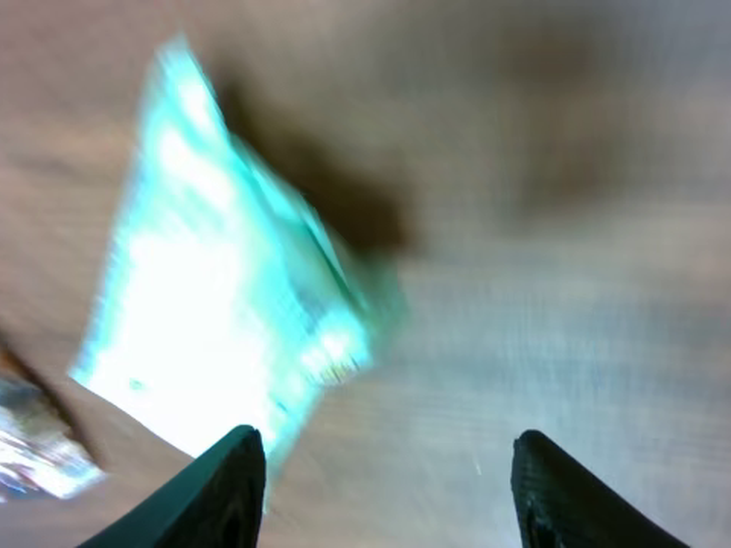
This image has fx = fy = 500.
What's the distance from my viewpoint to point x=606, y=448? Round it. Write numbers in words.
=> fourteen centimetres
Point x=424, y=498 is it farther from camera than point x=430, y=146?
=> yes
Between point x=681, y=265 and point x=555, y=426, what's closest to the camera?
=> point x=681, y=265
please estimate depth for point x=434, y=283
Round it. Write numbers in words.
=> thirteen centimetres
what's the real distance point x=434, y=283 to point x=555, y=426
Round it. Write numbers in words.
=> six centimetres
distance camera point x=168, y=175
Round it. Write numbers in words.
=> thirteen centimetres
